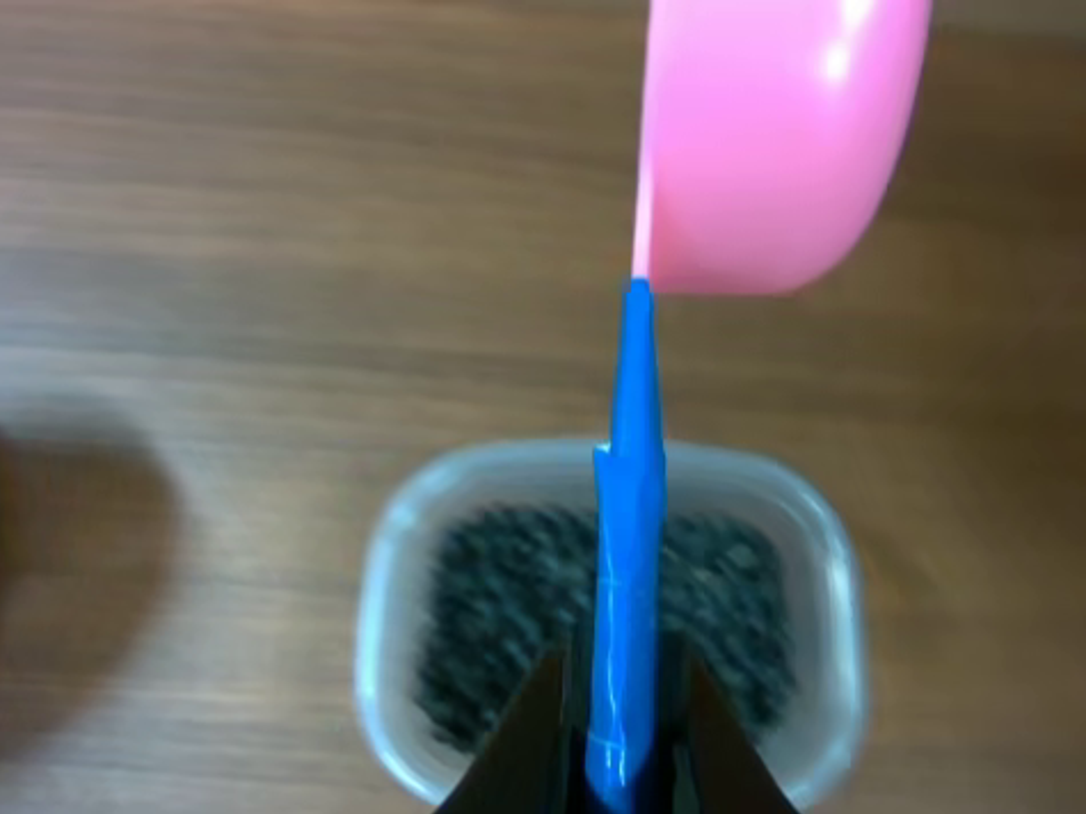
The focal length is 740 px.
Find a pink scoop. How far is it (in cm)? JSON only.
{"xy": [780, 76], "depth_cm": 10.6}
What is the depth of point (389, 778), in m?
0.282
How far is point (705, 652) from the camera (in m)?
0.274
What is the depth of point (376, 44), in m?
0.406
